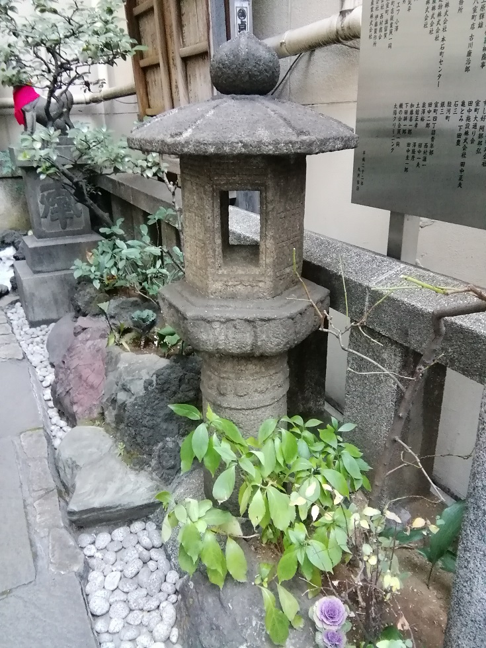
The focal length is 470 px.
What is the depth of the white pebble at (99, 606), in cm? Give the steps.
Edges: (88, 606), (110, 606)
Actual size ≈ 11.2 cm
Size in the image = 110 − 88 = 22 px
Distance from the camera = focal length × actual size ÷ size in the image = 470 × 11.2 ÷ 22 = 239.3 cm
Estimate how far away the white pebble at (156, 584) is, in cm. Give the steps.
Edges: (160, 570), (150, 595)
Actual size ≈ 14.7 cm
Size in the image = √((160 − 150)² + (595 − 570)²) = 27 px
Distance from the camera = focal length × actual size ÷ size in the image = 470 × 14.7 ÷ 27 = 255.9 cm
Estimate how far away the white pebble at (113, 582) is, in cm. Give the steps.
Edges: (112, 571), (112, 591)
Actual size ≈ 10.7 cm
Size in the image = 591 − 571 = 20 px
Distance from the camera = focal length × actual size ÷ size in the image = 470 × 10.7 ÷ 20 = 251.4 cm
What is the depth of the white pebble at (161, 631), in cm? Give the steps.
Edges: (162, 621), (162, 642)
Actual size ≈ 10.4 cm
Size in the image = 642 − 621 = 21 px
Distance from the camera = focal length × actual size ÷ size in the image = 470 × 10.4 ÷ 21 = 232.8 cm
